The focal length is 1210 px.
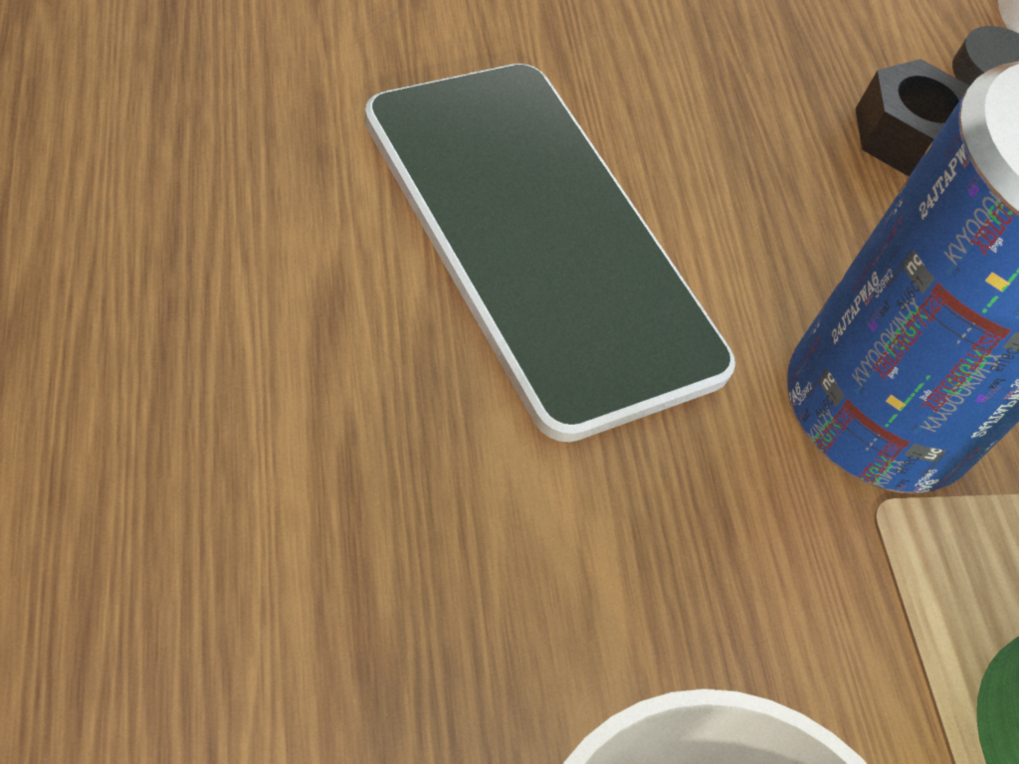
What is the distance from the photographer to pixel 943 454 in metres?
0.351

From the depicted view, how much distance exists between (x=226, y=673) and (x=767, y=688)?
0.475 ft

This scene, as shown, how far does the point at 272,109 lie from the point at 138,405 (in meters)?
0.125

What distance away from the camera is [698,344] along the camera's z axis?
38.3 centimetres

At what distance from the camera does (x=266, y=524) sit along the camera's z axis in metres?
0.331

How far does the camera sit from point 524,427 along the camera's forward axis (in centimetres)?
36.3

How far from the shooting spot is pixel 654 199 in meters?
0.426

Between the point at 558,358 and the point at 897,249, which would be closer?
the point at 897,249

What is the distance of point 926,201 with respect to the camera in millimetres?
306

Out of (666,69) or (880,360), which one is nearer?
(880,360)

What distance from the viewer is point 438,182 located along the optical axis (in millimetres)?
400

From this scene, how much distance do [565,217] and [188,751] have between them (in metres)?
0.204

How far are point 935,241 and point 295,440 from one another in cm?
18.1

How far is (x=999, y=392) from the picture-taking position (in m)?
0.324

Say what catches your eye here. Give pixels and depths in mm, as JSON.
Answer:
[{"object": "phone", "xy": [547, 251], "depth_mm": 392}]

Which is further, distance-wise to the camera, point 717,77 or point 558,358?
point 717,77

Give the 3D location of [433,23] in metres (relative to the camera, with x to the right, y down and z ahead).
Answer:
(-0.029, -0.135, 0.455)

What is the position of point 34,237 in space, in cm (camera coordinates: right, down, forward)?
(-14.4, -4.4, 36.8)
